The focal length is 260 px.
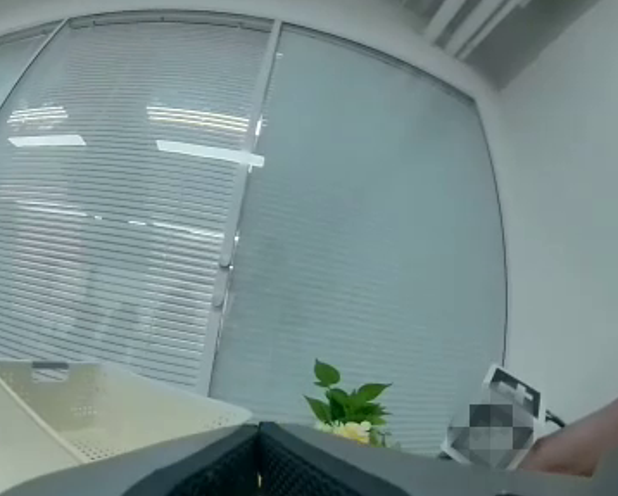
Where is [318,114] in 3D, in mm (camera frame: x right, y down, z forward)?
(44, -484, 940)

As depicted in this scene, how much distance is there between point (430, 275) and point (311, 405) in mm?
615

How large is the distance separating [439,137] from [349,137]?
1.540 feet

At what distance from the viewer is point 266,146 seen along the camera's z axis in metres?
0.832

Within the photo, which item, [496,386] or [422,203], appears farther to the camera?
[422,203]

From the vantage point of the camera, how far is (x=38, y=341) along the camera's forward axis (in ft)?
1.461

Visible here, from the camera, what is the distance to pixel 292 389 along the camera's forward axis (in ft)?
2.055

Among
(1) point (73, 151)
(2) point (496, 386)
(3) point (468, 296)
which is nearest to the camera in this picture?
(2) point (496, 386)

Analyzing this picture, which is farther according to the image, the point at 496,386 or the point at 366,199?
the point at 366,199

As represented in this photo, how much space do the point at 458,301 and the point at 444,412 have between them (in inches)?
15.14

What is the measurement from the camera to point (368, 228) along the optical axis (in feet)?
2.774

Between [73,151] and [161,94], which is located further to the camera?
[161,94]

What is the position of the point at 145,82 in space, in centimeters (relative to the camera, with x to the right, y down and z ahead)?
(-55.6, -64.2, 79.3)

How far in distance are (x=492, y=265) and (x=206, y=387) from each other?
1143 mm

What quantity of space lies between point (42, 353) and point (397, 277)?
1.086 metres

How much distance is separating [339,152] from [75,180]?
2.806 feet

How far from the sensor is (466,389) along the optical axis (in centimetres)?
79.9

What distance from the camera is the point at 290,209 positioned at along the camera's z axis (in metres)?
0.784

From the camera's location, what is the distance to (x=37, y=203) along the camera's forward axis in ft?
1.813

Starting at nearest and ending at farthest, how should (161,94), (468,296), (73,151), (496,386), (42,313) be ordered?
1. (496,386)
2. (42,313)
3. (73,151)
4. (161,94)
5. (468,296)

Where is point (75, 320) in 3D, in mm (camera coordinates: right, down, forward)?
(-614, 167, 500)

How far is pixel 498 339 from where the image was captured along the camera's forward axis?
0.908 m

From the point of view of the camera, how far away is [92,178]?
0.630m
